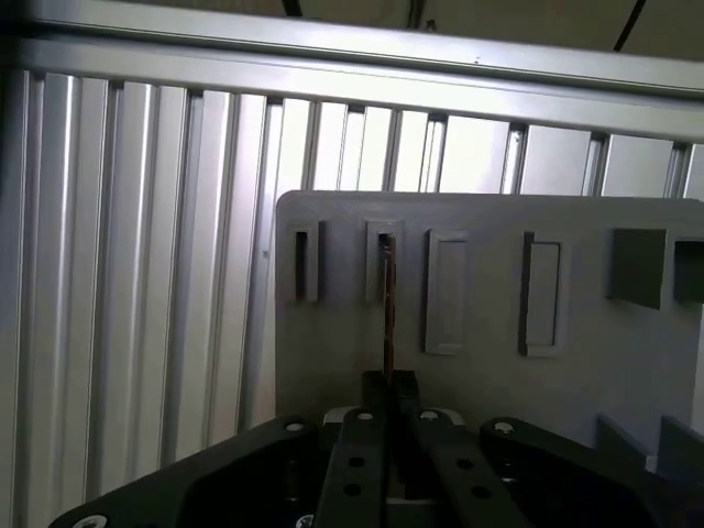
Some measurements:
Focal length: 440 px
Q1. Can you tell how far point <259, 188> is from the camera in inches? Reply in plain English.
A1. 8.5in from the camera.

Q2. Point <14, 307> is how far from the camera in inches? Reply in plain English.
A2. 8.8in.

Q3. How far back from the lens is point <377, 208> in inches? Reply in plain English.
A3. Roughly 8.0in.

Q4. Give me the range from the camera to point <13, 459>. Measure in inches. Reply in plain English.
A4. Around 9.1in.

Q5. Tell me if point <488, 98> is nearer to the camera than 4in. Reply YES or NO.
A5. NO

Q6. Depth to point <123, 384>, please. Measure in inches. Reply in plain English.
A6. 8.9in.

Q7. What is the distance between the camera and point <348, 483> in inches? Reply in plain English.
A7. The camera is 3.3in from point <348, 483>.

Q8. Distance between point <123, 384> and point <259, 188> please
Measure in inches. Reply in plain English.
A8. It's about 4.9in.

